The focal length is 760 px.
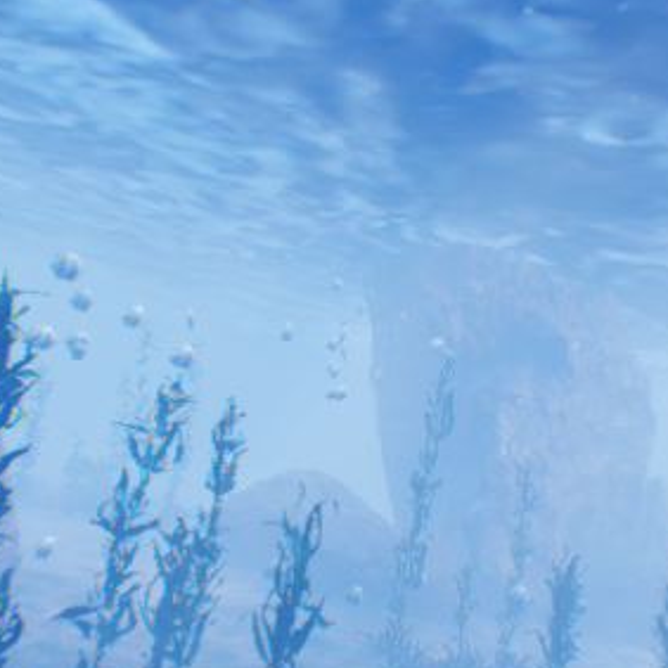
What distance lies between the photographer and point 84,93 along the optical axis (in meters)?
21.3

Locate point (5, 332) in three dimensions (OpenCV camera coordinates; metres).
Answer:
(-3.71, 0.05, 9.47)

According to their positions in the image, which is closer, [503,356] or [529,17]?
[529,17]

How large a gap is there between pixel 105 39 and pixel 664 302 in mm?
21620

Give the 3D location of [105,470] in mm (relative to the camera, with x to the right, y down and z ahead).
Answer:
(-10606, 6710, 37743)

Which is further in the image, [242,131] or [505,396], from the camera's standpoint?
[505,396]

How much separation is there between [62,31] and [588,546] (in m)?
23.1

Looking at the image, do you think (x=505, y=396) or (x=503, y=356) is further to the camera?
(x=503, y=356)

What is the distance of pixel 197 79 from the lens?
18.6m

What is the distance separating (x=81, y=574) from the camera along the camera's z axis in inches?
880

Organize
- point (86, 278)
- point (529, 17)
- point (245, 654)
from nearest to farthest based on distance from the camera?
point (529, 17)
point (245, 654)
point (86, 278)

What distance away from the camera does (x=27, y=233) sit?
44.4 metres

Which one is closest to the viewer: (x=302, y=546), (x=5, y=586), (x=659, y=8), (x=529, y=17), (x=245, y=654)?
(x=5, y=586)

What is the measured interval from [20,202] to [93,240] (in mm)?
5809

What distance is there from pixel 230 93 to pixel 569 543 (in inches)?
758

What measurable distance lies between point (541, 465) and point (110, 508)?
64.9 feet

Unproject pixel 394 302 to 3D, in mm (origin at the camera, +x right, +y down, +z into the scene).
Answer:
(2661, -1185, 30957)

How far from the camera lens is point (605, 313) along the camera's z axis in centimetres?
2879

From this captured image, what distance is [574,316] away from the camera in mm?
28165

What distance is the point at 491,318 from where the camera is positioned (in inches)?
1049

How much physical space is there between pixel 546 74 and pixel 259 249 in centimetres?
2246

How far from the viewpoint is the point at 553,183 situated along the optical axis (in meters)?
19.6

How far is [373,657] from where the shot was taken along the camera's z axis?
18.4 m
